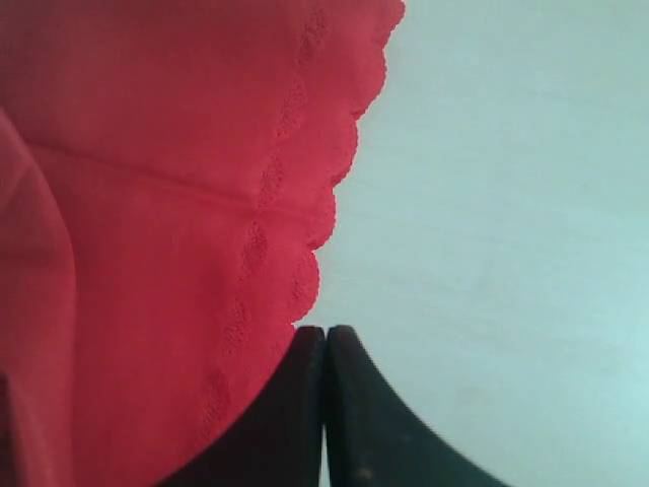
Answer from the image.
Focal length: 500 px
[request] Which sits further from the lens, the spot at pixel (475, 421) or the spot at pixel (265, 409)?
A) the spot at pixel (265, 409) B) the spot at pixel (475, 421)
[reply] B
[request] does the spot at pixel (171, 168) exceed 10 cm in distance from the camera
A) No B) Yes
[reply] B
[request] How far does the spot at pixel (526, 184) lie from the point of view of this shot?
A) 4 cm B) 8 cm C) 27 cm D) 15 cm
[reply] C
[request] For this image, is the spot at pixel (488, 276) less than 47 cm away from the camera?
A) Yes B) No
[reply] A
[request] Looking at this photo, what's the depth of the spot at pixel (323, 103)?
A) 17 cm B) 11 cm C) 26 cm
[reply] C
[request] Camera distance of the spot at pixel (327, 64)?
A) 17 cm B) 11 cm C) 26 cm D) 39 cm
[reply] C
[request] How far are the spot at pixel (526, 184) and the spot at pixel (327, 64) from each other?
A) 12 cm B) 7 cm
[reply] A
